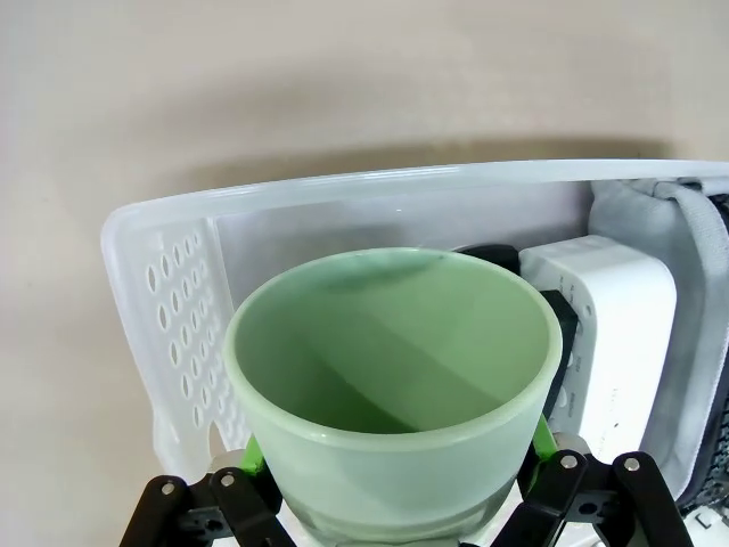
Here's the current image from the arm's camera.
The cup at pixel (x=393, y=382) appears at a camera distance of 0.135 m.
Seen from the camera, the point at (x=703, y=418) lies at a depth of 0.138 m.
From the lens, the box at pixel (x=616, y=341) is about 0.140 m away.
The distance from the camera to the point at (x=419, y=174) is 0.106 m.
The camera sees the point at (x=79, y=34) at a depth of 0.126 m.
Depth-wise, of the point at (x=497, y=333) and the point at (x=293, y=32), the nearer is the point at (x=497, y=333).
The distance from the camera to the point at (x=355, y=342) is 0.128 m.
